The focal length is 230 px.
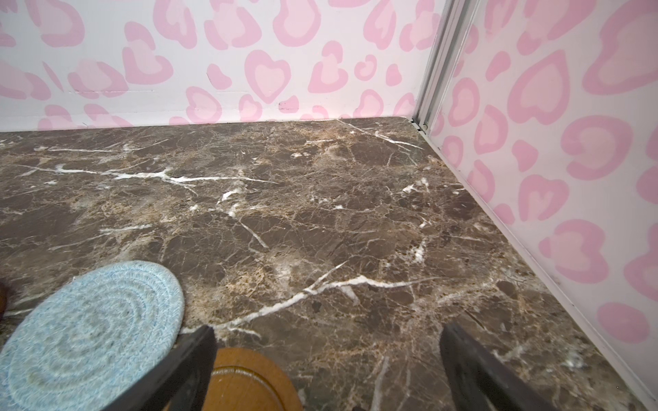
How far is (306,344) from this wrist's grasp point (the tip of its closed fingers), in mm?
87

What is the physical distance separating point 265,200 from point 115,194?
170 millimetres

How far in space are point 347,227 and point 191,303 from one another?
15.4cm

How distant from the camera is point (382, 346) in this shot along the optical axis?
0.562 feet

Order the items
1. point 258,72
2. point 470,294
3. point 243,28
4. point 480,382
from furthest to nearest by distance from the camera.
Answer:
point 258,72, point 243,28, point 470,294, point 480,382

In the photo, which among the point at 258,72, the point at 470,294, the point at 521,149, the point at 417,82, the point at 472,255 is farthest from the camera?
the point at 417,82

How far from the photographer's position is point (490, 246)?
0.239m

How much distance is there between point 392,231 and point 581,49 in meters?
0.256

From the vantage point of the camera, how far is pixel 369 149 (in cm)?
35.1

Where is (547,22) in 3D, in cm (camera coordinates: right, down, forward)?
(25.1, -19.3, 26.0)

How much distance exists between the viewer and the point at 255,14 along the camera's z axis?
33.1cm

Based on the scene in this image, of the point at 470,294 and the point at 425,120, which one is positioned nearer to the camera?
the point at 470,294

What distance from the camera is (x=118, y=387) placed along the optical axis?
0.144m

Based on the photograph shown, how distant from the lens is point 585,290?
0.244 metres

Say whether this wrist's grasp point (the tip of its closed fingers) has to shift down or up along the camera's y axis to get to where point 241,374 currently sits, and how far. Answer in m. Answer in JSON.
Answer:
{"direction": "down", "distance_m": 0.050}

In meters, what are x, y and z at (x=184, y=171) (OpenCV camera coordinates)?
(-0.180, -0.042, 0.295)

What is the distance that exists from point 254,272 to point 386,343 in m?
0.121

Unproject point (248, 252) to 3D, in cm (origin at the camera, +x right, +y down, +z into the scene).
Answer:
(-7.3, 4.1, 21.9)

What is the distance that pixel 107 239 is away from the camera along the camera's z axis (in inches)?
8.71

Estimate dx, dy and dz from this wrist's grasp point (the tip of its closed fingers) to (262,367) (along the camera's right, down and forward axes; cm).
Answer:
(-4.2, 4.7, 5.5)

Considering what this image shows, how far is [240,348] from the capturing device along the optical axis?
0.515 feet

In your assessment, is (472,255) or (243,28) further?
(243,28)

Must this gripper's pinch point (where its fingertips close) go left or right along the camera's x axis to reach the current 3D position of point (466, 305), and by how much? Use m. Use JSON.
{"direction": "right", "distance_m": 0.118}

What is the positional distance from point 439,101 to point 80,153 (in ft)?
1.869

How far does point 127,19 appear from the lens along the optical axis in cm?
31.1

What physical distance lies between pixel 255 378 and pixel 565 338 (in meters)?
0.237

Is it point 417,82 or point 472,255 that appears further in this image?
point 417,82
